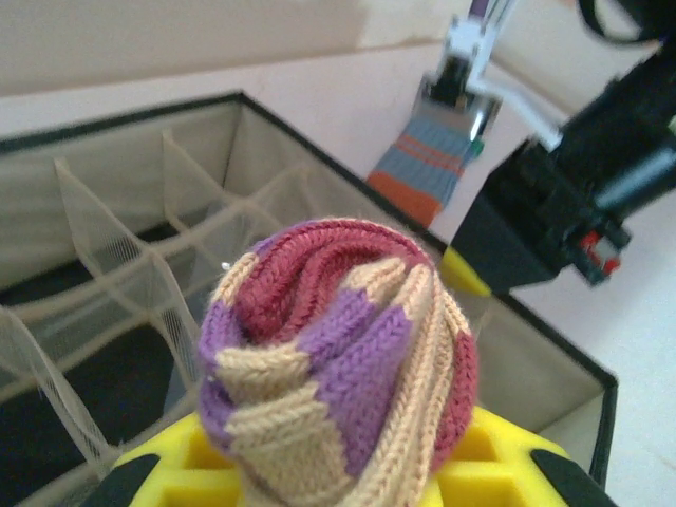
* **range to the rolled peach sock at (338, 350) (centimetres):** 5.4
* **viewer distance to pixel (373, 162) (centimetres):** 46.0
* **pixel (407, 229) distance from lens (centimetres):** 24.9
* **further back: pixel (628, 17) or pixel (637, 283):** pixel (637, 283)
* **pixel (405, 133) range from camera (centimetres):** 49.8
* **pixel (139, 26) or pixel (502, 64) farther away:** pixel (502, 64)
